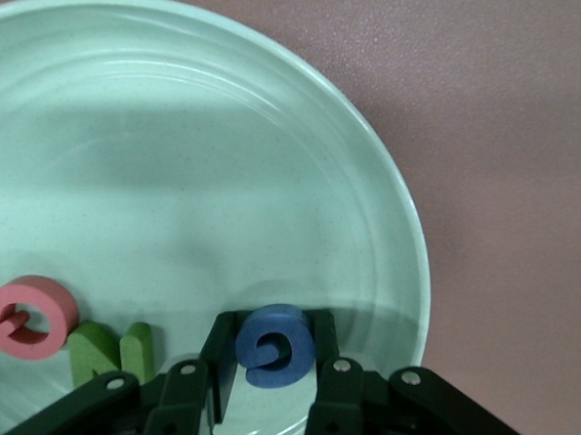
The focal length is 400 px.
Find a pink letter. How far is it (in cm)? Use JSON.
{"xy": [27, 317], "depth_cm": 15.4}
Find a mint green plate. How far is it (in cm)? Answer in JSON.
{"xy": [226, 147], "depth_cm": 13.9}
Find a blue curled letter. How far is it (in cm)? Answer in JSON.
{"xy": [272, 344], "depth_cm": 15.0}
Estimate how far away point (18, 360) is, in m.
0.158
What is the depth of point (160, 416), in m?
0.089
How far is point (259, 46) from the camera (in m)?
0.112
